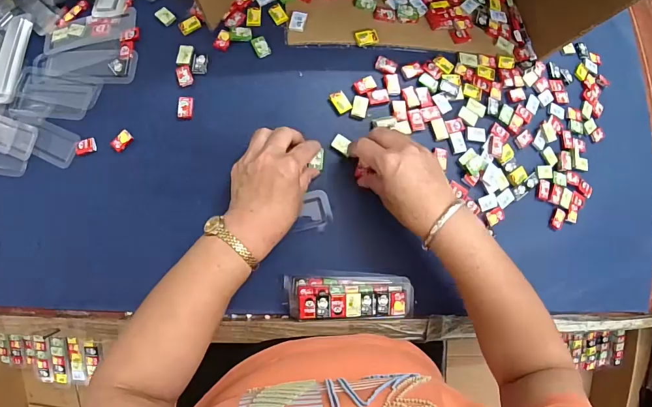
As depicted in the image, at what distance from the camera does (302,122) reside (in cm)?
47.1

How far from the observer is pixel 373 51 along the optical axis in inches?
19.14

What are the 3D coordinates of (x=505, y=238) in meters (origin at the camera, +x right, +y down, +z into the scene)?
(0.236, 0.036, 0.490)

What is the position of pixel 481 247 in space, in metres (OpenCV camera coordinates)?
(0.152, 0.037, 0.371)

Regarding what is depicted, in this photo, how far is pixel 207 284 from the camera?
349 millimetres

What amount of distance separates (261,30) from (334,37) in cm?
9.0

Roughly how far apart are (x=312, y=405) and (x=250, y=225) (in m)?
0.186

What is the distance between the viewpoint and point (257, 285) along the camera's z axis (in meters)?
0.457

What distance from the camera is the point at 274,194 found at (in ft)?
1.282

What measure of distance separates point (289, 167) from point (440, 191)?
0.494 ft

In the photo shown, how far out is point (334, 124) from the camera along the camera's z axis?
47.1 cm

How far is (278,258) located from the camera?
46.0cm

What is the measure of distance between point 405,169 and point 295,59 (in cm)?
20.1

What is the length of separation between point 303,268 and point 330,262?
0.033m

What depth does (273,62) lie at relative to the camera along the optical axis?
0.471m

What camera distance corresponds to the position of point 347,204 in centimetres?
46.6

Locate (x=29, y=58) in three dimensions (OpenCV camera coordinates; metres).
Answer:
(-0.396, -0.231, 0.427)
